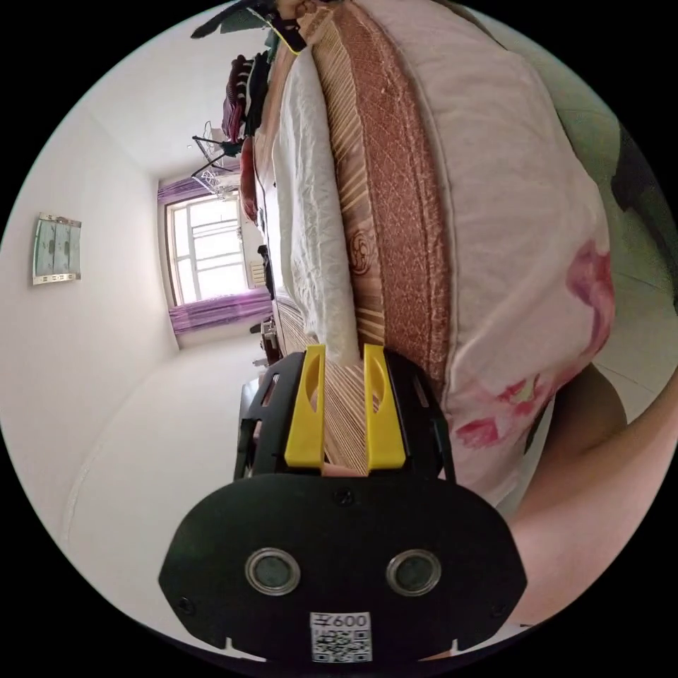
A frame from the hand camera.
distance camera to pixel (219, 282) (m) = 5.2
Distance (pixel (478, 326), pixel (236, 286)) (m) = 6.5
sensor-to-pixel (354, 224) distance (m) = 0.2
